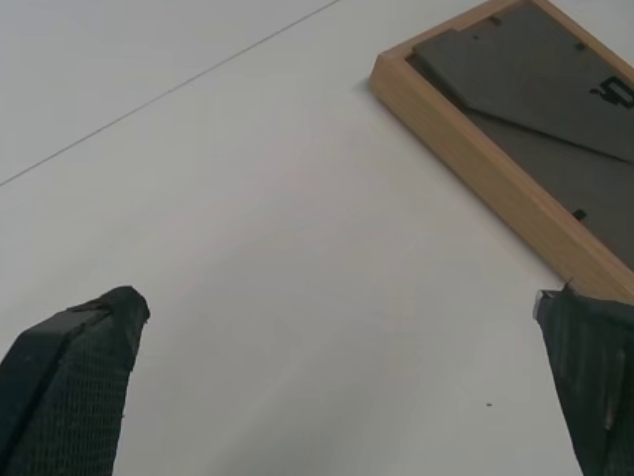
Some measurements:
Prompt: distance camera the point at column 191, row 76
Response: Estimated at 286 mm.

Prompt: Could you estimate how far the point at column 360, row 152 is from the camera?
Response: Looks like 279 mm.

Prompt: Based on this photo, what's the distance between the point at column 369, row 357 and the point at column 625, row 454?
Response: About 155 mm, straight-line.

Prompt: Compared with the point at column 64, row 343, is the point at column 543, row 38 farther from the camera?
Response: yes

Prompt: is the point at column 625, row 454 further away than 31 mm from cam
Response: yes

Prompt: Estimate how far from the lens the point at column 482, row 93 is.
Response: 275 mm or so.

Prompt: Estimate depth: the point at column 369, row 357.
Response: Close to 228 mm.

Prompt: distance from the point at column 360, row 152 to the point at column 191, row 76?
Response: 90 mm

